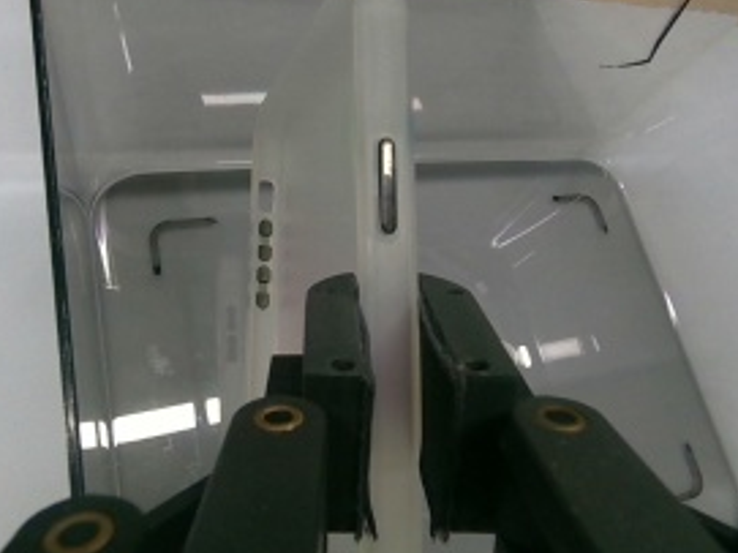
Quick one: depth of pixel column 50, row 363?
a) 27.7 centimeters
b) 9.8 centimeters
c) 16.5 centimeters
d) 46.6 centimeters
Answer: c
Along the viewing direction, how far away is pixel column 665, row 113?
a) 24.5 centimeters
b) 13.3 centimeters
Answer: a
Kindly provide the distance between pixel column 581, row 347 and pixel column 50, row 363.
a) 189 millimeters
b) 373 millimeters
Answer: a
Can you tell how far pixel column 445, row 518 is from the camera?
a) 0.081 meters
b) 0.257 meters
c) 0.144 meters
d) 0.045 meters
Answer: a
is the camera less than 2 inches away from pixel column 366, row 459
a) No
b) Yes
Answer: a
